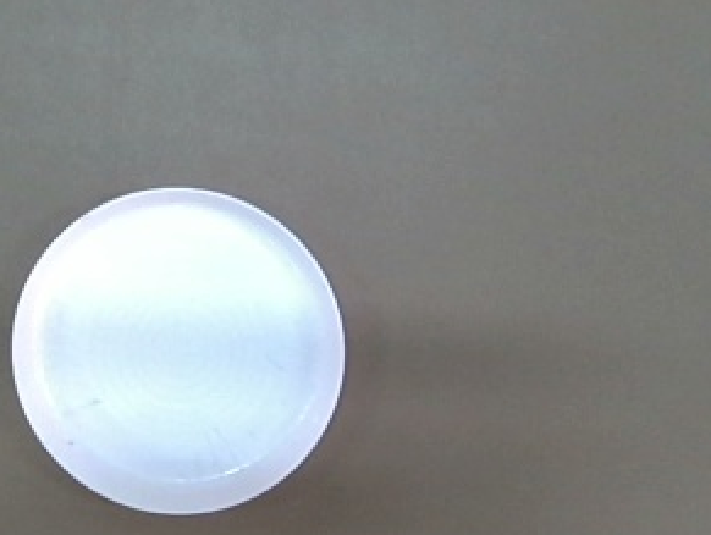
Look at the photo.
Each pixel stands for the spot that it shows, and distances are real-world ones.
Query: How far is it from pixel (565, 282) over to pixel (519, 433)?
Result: 3.6 inches.
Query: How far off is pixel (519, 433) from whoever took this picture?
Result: 22.0 inches.
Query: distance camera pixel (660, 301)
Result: 22.1 inches.
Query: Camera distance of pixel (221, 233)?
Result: 20.5 inches.
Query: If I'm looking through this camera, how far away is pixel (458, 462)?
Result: 21.9 inches.
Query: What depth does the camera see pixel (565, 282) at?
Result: 21.8 inches.
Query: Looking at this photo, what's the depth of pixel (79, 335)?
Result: 20.5 inches.
